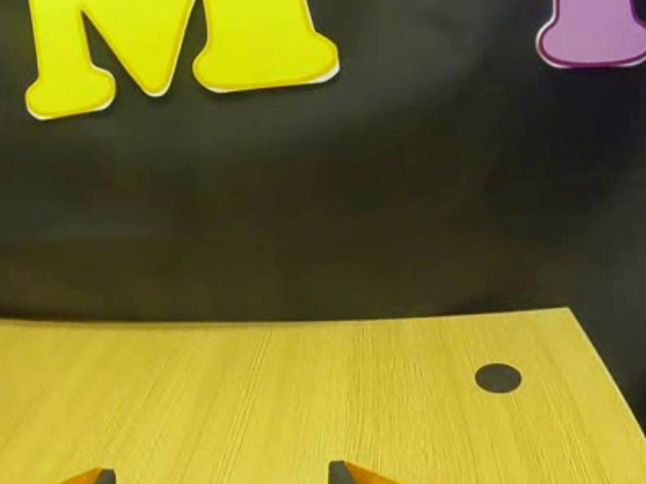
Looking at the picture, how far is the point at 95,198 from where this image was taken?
1.893 feet

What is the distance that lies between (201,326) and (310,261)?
195 mm

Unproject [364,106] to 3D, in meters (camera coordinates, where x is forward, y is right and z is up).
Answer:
(0.521, 0.046, 0.156)

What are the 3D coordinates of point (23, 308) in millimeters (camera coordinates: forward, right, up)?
(692, -448, -117)

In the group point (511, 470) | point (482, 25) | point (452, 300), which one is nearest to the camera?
point (511, 470)

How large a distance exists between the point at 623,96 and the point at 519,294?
1.032 ft

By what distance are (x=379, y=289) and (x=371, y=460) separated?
0.261 meters

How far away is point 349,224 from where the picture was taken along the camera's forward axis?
23.61 inches

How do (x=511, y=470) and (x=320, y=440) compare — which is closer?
(x=511, y=470)

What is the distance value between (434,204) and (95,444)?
0.476m

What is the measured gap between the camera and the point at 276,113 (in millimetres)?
525

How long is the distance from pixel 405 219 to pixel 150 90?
32.5 cm

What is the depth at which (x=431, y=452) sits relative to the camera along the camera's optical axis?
46.4cm

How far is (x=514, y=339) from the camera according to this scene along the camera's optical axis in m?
0.627

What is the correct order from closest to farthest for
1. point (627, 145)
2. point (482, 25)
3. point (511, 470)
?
point (511, 470) → point (482, 25) → point (627, 145)

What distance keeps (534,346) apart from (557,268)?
0.384ft

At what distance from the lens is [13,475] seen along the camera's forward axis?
416 mm

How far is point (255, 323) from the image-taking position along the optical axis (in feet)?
2.288

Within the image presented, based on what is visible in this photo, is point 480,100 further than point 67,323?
No

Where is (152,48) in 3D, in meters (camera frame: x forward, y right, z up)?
(0.489, -0.170, 0.232)

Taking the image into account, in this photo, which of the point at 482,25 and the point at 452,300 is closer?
the point at 482,25

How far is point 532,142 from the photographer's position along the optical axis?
0.543 metres

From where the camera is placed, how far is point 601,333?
688 millimetres
